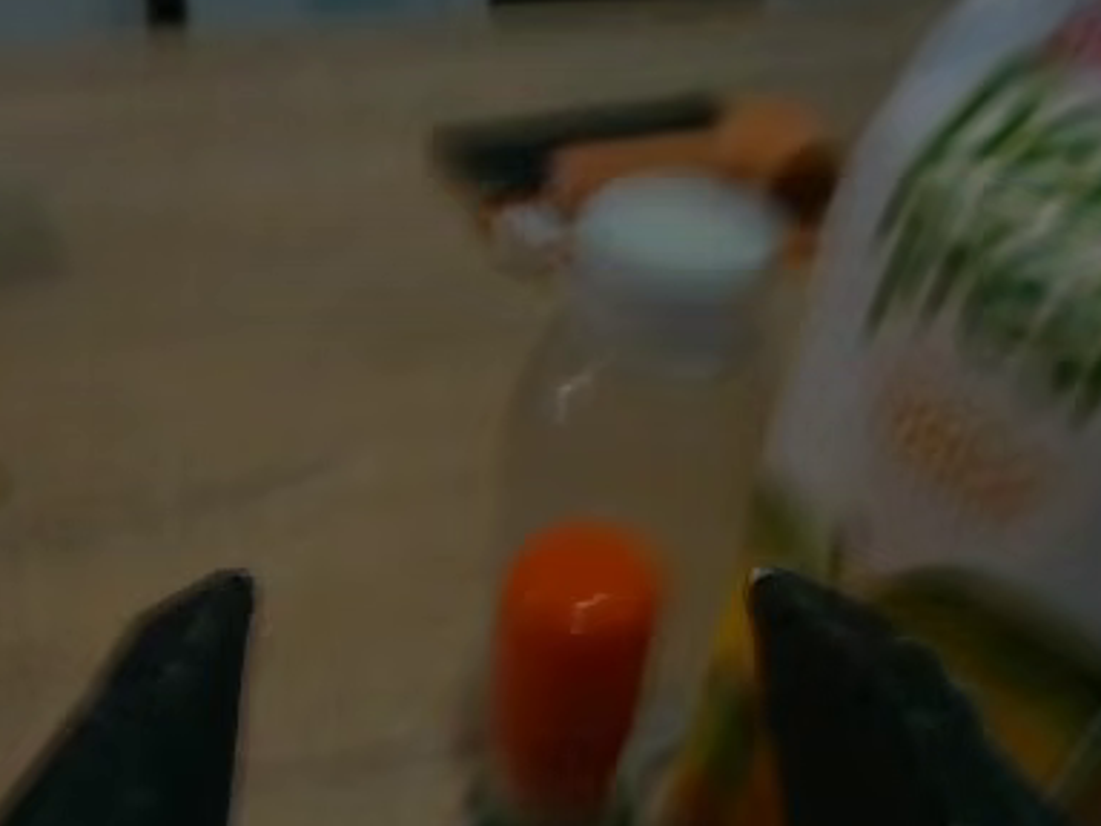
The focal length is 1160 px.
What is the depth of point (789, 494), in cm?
17.0
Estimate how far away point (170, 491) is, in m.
0.332
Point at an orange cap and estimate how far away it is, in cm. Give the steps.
Pixel: (583, 592)
Opposite edges: (498, 653), (641, 682)
Size in pixels = sqrt((641 - 498)^2 + (682 - 653)^2) = 146 px
Physical size ≈ 2.2 cm
Distance = focal length * physical size / size in pixels = 1160 * 2.2 / 146 = 17.5 cm
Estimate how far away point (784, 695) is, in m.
0.099
